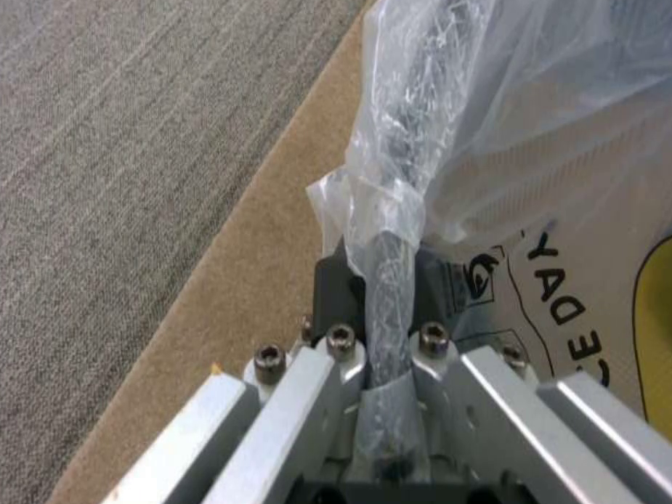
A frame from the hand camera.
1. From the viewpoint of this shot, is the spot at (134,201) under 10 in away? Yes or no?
no
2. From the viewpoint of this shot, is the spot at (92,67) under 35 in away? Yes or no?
yes
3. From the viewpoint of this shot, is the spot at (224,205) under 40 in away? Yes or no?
yes
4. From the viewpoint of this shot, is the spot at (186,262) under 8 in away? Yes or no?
no
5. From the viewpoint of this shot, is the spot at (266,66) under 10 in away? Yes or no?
no
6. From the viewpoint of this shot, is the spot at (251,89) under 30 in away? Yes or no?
yes
